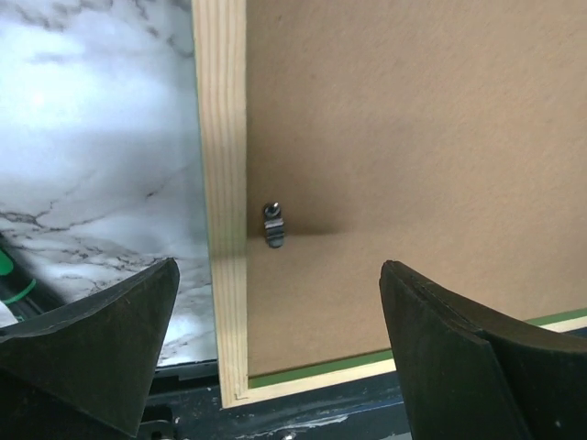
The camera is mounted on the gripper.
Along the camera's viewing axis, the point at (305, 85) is 13.4 cm out.
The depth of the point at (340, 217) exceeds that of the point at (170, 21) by 5.3 cm.
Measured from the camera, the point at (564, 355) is 4.9 cm away.
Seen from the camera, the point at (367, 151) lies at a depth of 15.6 cm.
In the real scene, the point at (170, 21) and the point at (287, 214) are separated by 8.4 cm, point to point.
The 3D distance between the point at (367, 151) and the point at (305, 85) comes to 4.0 cm.
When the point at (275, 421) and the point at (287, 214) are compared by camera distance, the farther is the point at (275, 421).
